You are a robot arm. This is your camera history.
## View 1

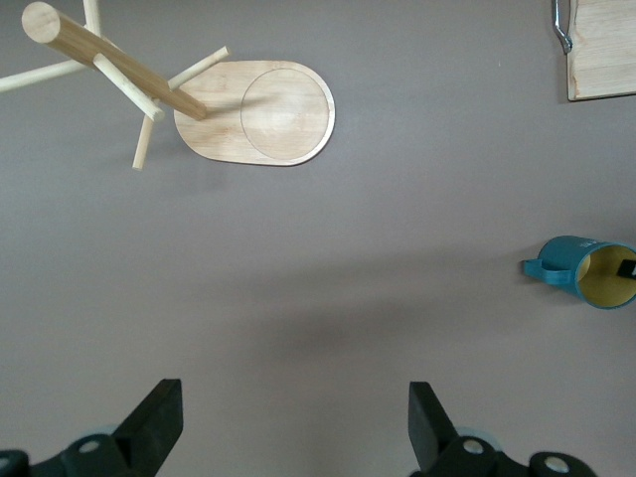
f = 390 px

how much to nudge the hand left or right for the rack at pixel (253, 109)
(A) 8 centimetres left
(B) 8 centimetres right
(A) 8 centimetres left
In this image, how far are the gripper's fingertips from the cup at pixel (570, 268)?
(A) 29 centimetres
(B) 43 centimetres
(B) 43 centimetres
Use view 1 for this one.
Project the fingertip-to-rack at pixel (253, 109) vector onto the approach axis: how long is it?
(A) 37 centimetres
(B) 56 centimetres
(A) 37 centimetres
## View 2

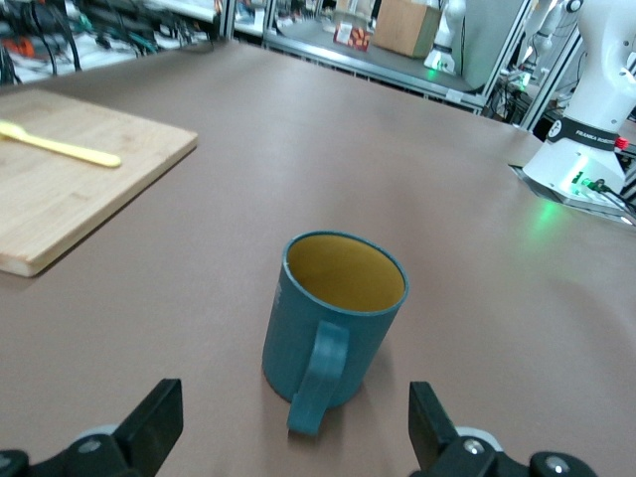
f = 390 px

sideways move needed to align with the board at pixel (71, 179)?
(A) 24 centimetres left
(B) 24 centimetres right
(A) 24 centimetres left
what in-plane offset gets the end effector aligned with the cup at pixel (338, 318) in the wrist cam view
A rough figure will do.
2 centimetres right, 2 centimetres up
